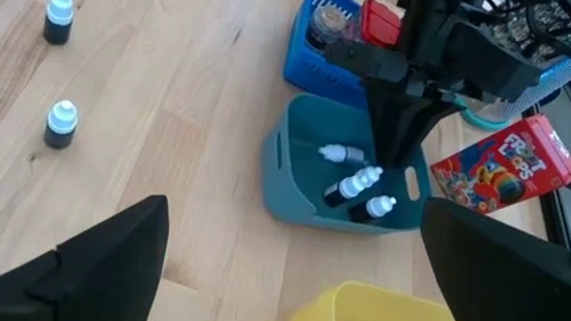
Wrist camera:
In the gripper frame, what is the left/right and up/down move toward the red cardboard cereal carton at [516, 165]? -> 246 millimetres to the right and 116 millimetres down
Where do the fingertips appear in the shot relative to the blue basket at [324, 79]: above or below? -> below
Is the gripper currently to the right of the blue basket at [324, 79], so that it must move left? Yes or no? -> no
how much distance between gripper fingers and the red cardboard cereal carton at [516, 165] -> ~402 millimetres
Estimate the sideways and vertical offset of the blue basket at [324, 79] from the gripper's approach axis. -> 53 millimetres to the right and 36 millimetres down
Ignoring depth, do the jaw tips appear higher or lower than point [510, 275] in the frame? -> higher
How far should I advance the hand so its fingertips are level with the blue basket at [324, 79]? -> ~326 millimetres
